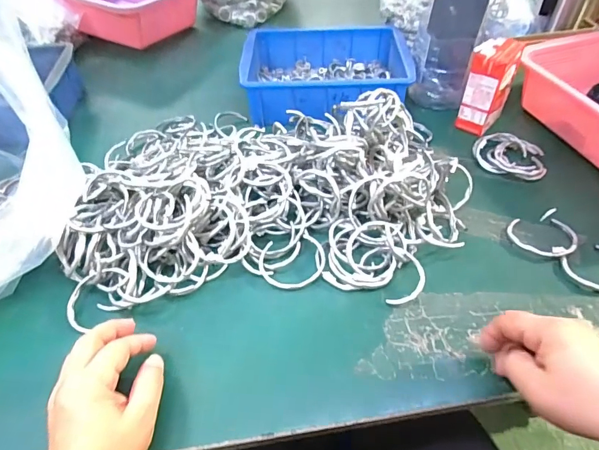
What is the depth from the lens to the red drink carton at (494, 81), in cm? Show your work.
Edge pixels: (503, 38), (471, 133)
True size across the view ≈ 13.6 cm
Size in pixels = √((503 − 471)² + (133 − 38)²) = 100 px
Focal length ≈ 390 px
Distance = focal length × true size / size in pixels = 390 × 13.6 / 100 = 53.0 cm
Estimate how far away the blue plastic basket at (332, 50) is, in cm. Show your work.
Edge pixels: (238, 77), (416, 74)
True size across the view ≈ 27.9 cm
Size in pixels = √((416 − 238)² + (77 − 74)²) = 178 px
Distance = focal length × true size / size in pixels = 390 × 27.9 / 178 = 61.1 cm
